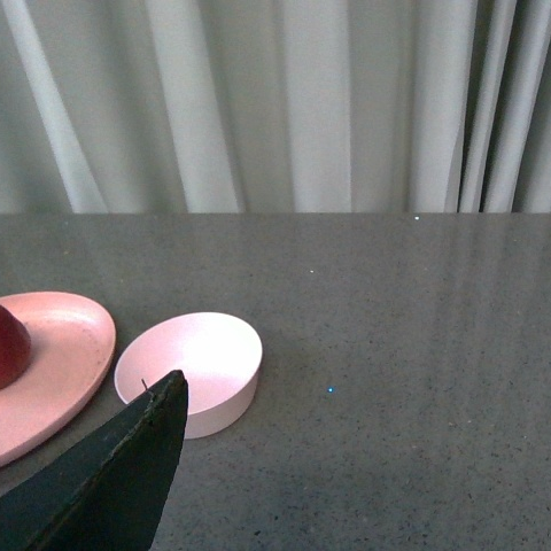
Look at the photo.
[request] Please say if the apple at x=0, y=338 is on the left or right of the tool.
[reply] left
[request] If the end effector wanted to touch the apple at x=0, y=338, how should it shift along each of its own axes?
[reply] 0.304 m left, then 0.171 m down, then 0.240 m forward
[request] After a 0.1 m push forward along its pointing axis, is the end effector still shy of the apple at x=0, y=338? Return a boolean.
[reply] true
